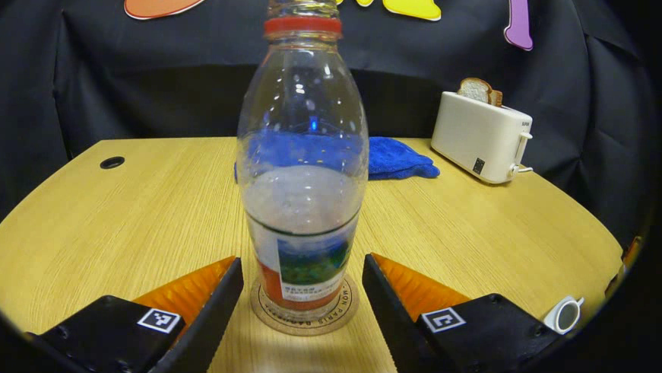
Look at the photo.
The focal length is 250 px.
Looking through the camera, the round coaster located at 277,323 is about 6.0 inches away.
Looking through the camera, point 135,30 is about 11.4 inches away.
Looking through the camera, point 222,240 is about 9.0 inches away.
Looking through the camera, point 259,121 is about 3.3 inches away.
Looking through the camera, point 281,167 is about 3.4 inches away.
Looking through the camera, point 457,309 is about 3.1 inches away.
